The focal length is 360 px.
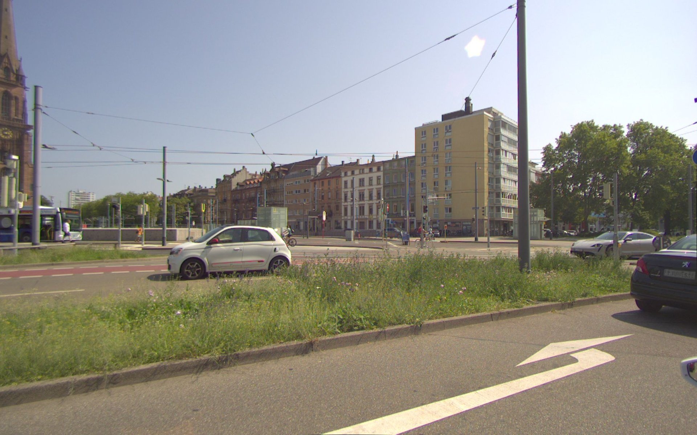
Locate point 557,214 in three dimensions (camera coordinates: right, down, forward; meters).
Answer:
(34.88, -0.87, 60.33)

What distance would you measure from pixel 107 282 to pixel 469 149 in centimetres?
6868

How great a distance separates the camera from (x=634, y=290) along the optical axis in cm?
624

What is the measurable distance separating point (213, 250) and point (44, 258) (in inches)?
308

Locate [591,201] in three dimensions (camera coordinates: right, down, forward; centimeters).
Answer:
(4138, -303, 6163)

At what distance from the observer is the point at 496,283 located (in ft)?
22.7

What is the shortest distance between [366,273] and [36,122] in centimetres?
1680

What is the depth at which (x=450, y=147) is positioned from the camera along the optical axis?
237 ft

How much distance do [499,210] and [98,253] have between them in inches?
2684

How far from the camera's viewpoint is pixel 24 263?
1211 centimetres

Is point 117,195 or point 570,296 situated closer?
point 570,296

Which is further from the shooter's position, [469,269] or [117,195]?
[117,195]

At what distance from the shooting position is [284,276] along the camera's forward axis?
7533 millimetres

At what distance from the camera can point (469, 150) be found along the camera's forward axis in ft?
227

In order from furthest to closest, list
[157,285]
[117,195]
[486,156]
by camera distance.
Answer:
[486,156] > [117,195] > [157,285]

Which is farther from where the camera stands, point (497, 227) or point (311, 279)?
point (497, 227)

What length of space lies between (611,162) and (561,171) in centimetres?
724

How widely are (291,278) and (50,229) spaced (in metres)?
32.5

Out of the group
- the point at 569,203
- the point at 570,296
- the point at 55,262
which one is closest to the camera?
the point at 570,296

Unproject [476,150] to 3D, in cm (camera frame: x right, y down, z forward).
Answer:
(2402, -1275, 6825)

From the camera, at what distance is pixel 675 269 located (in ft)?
18.3

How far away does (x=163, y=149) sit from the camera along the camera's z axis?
26.6 meters

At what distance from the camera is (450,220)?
236ft
